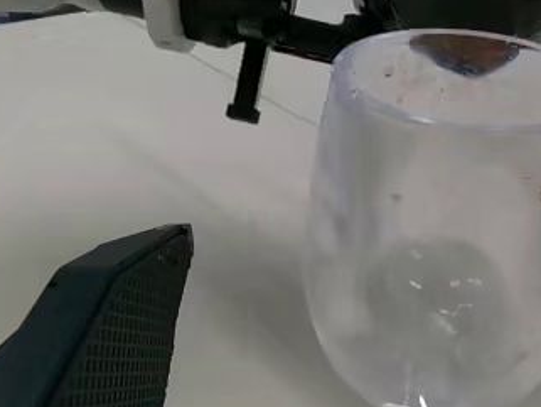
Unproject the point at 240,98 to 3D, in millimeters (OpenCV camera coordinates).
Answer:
(-12, -42, 270)

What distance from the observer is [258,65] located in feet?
0.85

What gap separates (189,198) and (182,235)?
0.32 meters

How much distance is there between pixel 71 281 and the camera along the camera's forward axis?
7.8 centimetres

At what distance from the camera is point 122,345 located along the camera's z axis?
0.08m

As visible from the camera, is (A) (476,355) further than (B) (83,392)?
Yes

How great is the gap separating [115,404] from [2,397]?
0.01 m

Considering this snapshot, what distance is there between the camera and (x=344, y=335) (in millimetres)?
164

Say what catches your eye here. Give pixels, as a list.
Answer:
- table (17,201)
- glass (454,269)

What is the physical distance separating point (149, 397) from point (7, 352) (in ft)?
0.08

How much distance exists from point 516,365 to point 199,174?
316mm

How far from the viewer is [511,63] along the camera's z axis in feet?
0.53

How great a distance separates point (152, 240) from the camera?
93mm

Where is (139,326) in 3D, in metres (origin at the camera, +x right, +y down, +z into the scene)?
(-0.016, 0.015, 0.084)

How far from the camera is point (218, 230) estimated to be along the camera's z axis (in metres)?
0.40

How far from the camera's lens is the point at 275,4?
233mm
